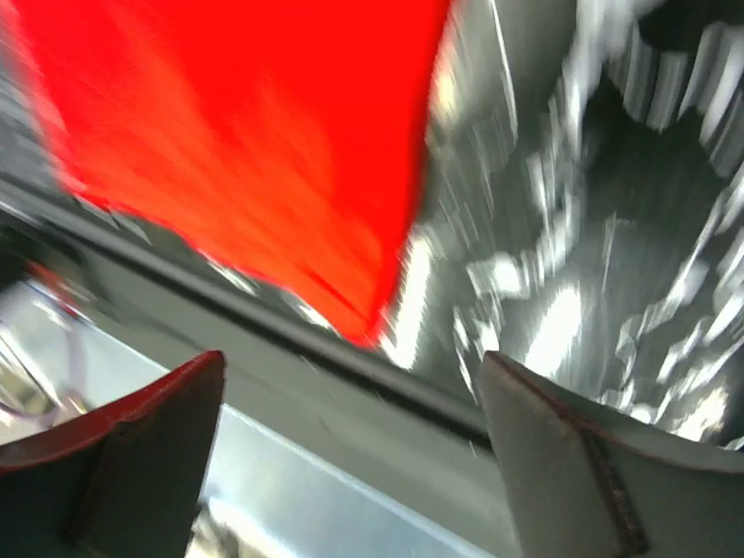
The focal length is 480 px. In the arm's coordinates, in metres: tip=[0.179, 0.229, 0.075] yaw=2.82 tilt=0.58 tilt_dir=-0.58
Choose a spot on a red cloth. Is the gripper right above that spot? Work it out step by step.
Red cloth: at (258, 128)
Where the gripper would land: (443, 250)
Offset right in the image ≈ -0.084 m
Offset up in the image ≈ 0.034 m
Image right, in the arm's axes = (cos(yaw), sin(yaw)) = (cos(2.82), sin(2.82)) = (-0.949, 0.316)
Image up, in the arm's axes = (-sin(yaw), cos(yaw)) = (-0.316, -0.949)
Move = offset right · image right + offset up · image up = -0.084 · (-0.949, 0.316) + 0.034 · (-0.316, -0.949) = (0.069, -0.059) m
New position = tip + move = (0.179, 0.229) + (0.069, -0.059) = (0.248, 0.170) m
Distance to move = √(0.069² + (-0.059)²) = 0.091 m
Lined up (within 0.02 m)? 0.091 ≥ 0.02, so no
